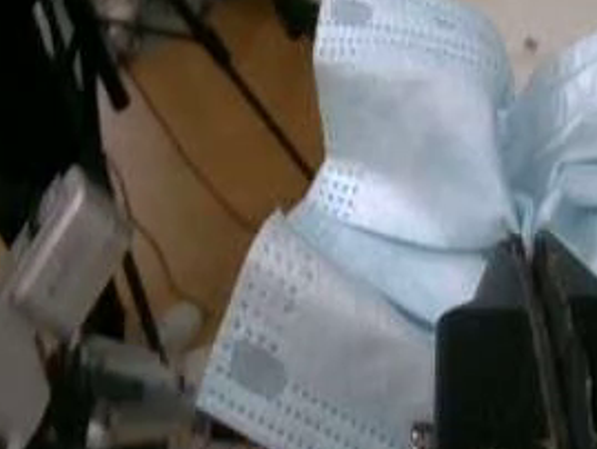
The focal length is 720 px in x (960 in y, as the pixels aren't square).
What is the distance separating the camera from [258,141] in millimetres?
2179

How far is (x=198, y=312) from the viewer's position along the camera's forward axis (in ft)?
5.666

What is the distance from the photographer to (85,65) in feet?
4.259

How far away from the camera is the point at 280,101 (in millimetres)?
2281

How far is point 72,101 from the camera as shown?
4.163 ft
